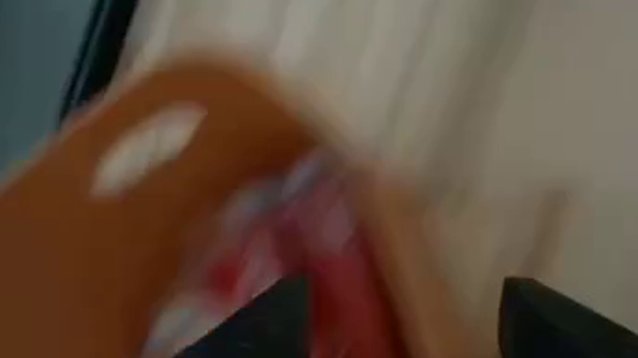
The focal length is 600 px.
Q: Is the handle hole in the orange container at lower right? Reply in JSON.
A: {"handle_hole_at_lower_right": false, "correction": "the pale oval hole is at the upper left"}
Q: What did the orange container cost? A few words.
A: Can't tell from the photo.
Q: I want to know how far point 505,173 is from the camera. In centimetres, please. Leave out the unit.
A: 27.0
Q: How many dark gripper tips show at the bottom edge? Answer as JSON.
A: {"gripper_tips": 2}
